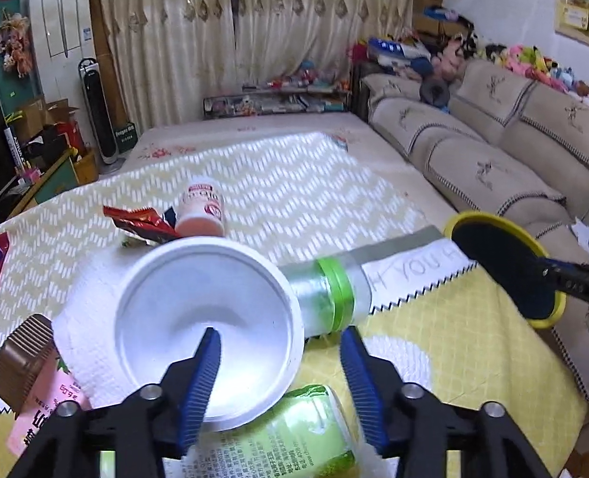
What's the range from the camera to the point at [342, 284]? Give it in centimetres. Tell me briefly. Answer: The camera sees the point at [342, 284] at a depth of 18.7 centimetres.
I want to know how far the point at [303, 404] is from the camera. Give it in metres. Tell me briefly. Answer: The camera is separated from the point at [303, 404] by 0.118 metres.
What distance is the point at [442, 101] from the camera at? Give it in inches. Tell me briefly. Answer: From the viewpoint of this photo, the point at [442, 101] is 72.4 inches away.
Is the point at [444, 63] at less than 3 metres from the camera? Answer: Yes
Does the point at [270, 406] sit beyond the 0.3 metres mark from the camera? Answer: No
